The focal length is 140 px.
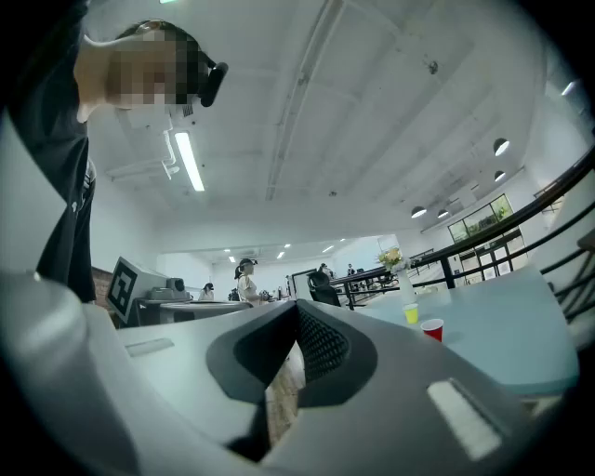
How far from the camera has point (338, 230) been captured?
426.7cm

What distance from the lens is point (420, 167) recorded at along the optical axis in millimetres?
3344

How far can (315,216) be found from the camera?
162.66 inches

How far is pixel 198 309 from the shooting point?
0.372ft

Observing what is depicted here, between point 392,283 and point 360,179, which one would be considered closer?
point 360,179

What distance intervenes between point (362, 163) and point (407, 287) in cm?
352.7

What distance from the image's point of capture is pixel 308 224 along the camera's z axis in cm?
400.0

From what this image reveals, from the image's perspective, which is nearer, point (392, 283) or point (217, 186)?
point (217, 186)

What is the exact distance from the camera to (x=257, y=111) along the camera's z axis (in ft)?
5.660

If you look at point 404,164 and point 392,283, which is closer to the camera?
point 404,164

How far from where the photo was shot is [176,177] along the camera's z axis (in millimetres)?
2307

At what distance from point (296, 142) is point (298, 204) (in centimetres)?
180.6

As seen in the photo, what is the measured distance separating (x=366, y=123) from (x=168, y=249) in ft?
17.508

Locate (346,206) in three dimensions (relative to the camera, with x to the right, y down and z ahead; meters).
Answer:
(1.585, -0.894, 4.522)

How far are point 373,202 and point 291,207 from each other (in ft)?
10.542

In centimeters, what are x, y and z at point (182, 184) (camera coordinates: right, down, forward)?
(-261.1, -110.5, 254.6)

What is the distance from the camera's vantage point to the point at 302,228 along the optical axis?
12.886 feet
